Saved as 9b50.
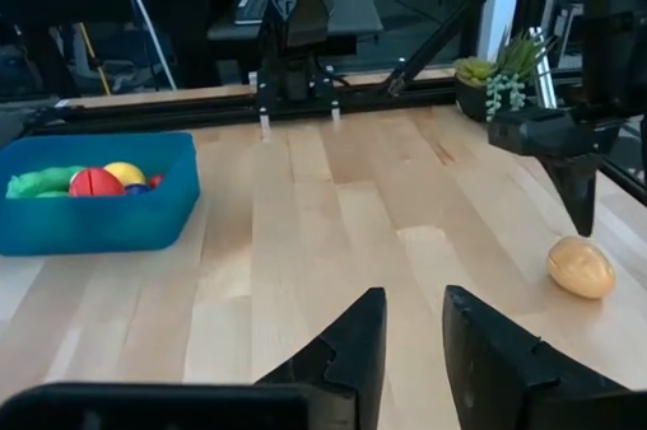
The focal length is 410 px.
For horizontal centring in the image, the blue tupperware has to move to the right.
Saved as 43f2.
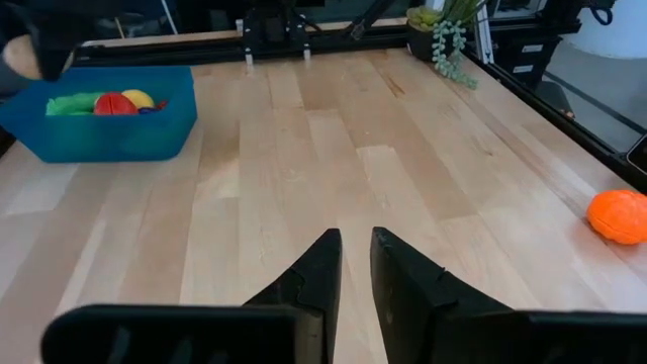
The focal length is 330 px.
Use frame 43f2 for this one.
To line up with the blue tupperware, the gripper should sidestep left.
